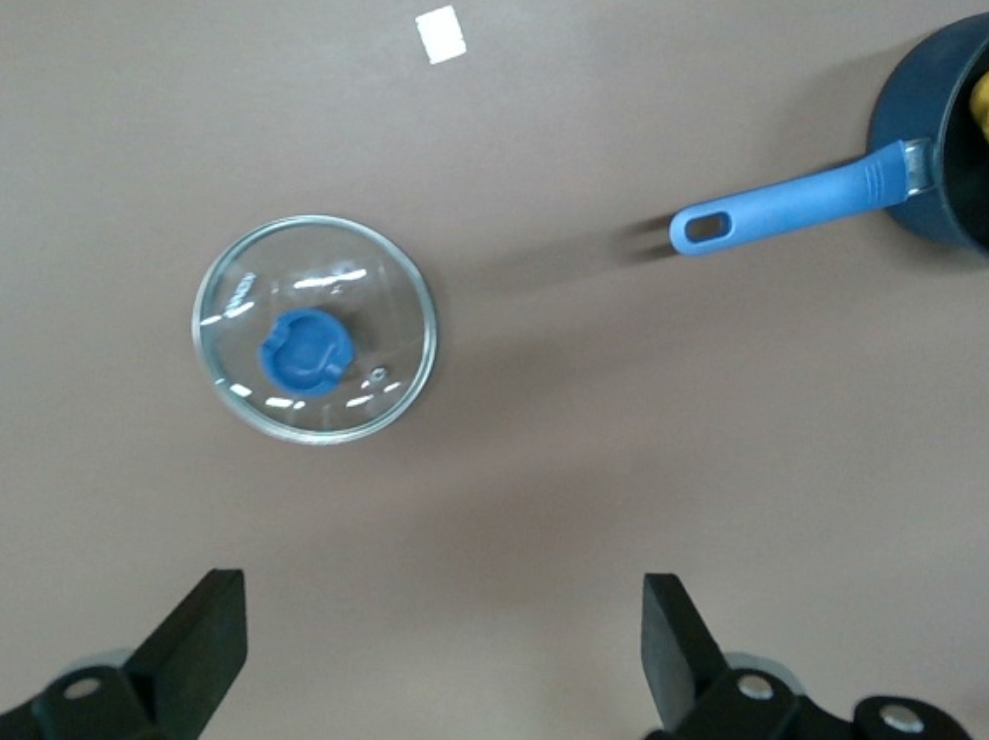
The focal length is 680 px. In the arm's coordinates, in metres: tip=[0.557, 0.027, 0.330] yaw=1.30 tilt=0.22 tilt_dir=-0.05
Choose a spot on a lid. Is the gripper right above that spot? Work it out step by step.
Lid: at (313, 322)
Spot straight below the gripper: (451, 276)
Offset right in the picture: about -0.091 m
Offset up in the picture: about -0.017 m
Picture right, in the arm's axes = (cos(yaw), sin(yaw)) = (cos(1.30), sin(1.30)) = (0.267, 0.964)
Picture up, in the arm's axes = (-sin(yaw), cos(yaw)) = (-0.964, 0.267)
Move = offset right * picture right + offset up * picture up = -0.091 * (0.267, 0.964) + (-0.017) * (-0.964, 0.267) = (-0.008, -0.092) m
Goal = tip + move = (0.557, 0.027) + (-0.008, -0.092) = (0.549, -0.065) m
Distance to move = sqrt((-0.008)^2 + (-0.092)^2) = 0.092 m
Lined up (within 0.02 m)? 0.092 >= 0.02, so no
